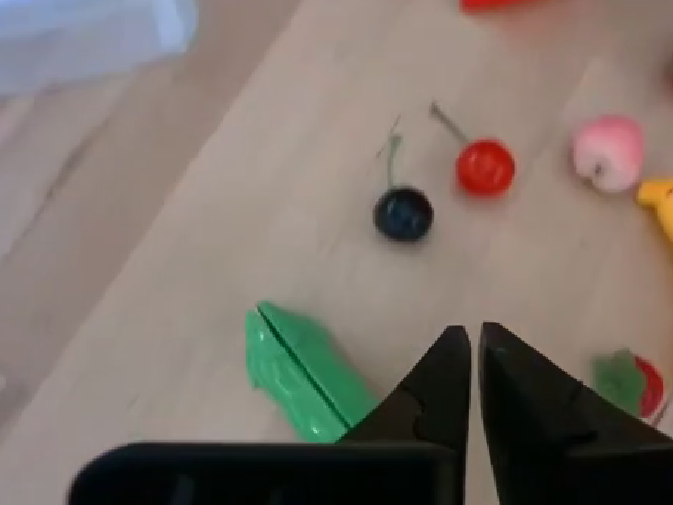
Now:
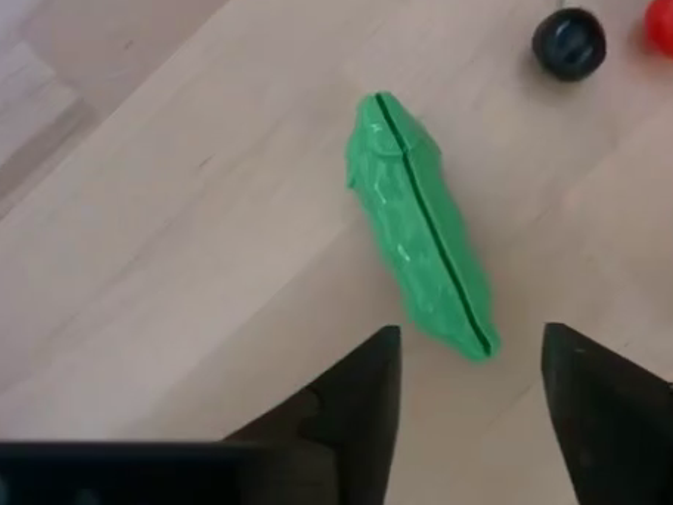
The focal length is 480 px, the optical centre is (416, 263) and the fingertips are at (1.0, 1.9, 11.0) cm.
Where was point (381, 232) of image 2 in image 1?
[293, 419]
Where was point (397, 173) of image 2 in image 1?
[289, 367]
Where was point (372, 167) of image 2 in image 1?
[269, 367]
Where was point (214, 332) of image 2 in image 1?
out of view
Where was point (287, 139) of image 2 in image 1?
[198, 360]
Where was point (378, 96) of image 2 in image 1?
[260, 310]
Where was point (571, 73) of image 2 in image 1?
[412, 235]
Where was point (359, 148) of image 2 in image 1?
[255, 356]
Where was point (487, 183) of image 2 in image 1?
[379, 339]
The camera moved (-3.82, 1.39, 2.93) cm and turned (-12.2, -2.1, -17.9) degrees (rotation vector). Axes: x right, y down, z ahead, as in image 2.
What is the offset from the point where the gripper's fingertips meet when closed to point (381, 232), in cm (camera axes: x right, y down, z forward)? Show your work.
Same point in image 1: (293, 419)
Lens distortion: small
With the camera's turn undone = (293, 419) rotated by (12.2, 2.1, 17.9) degrees = (291, 273)
Shift in x = 291 - 381 = -90 px
Pixels from centre = 291 - 416 = -125 px
Depth = (focal length · move right - pixels from centre · move ahead) / shift = (480 · (-3.82) - (-125) · 2.93) / (-90) = (-1833.6 - (-366.25)) / (-90) = -1467.35 / (-90) = 16.3 cm
Right of the camera = (x - centre x) · depth / focal length = (381 - 416) · 16.3 / 480 = -1.2 cm
Down from the camera = (y - centre y) · depth / focal length = (232 - 263) · 16.3 / 480 = -1.1 cm
Offset = (right, down, depth) - fingertips = (-1.2, -1.1, 16.3) - (1.0, 1.9, 11.0) = (-2.2, -3.0, 5.3) cm
Between the fingers? no
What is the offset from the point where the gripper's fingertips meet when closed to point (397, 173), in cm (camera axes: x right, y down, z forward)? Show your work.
Same point in image 1: (289, 367)
Lens distortion: small
With the camera's turn undone = (289, 367) rotated by (12.2, 2.1, 17.9) degrees = (300, 224)
Shift in x = 300 - 397 = -97 px
Pixels from centre = 300 - 416 = -116 px
Depth = (focal length · move right - pixels from centre · move ahead) / shift = (480 · (-3.82) - (-116) · 2.93) / (-97) = (-1833.6 - (-339.88)) / (-97) = -1493.72 / (-97) = 15.4 cm
Right of the camera = (x - centre x) · depth / focal length = (397 - 416) · 15.4 / 480 = -0.6 cm
Down from the camera = (y - centre y) · depth / focal length = (173 - 263) · 15.4 / 480 = -2.9 cm
Offset = (right, down, depth) - fingertips = (-0.6, -2.9, 15.4) - (1.0, 1.9, 11.0) = (-1.6, -4.8, 4.4) cm
Between the fingers? no
